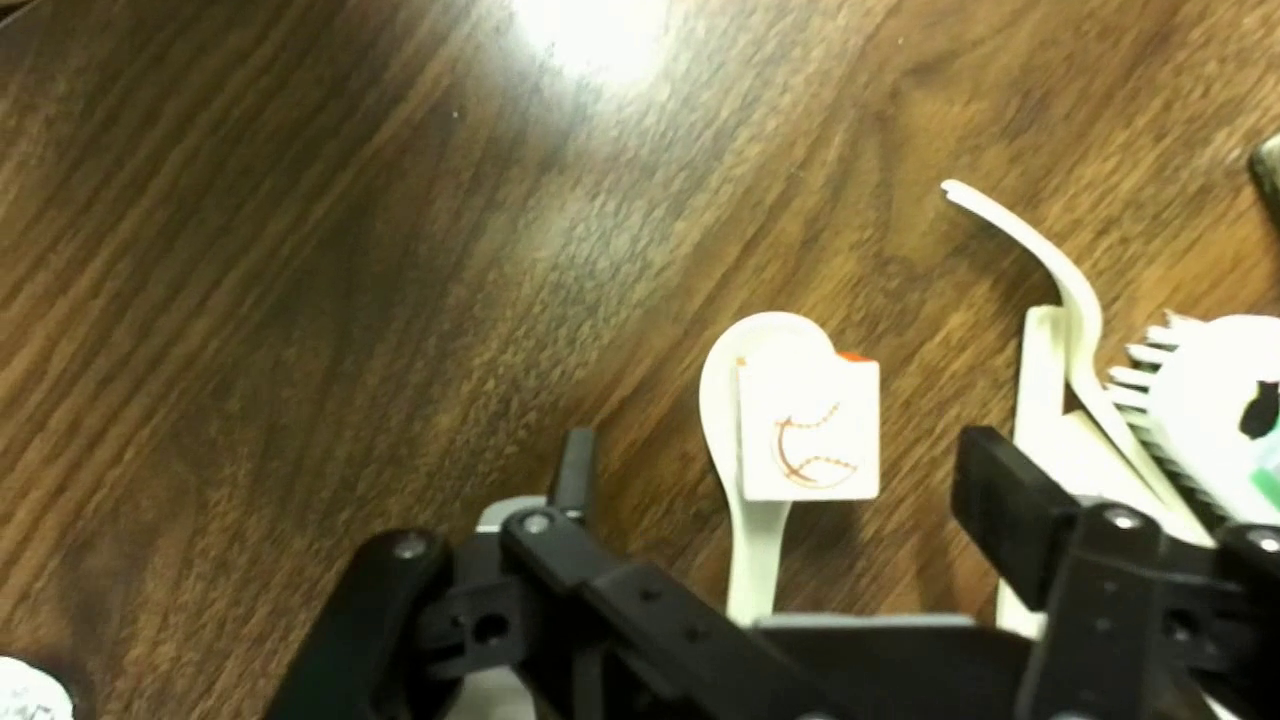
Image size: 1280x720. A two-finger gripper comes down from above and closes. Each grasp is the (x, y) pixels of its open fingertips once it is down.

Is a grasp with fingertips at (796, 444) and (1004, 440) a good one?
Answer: No

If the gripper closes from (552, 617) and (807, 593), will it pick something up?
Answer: No

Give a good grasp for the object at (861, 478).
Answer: [[694, 421], [904, 417]]

